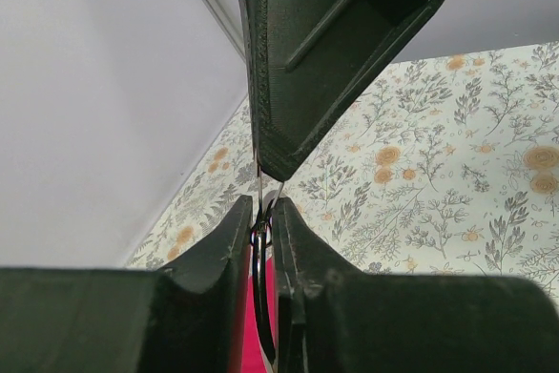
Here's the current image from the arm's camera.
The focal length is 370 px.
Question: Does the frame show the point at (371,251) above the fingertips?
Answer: no

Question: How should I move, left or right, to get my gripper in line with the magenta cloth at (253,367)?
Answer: left

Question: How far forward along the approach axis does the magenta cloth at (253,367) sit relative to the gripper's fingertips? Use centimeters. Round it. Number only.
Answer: 1

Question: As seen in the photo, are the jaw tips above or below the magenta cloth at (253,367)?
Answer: above

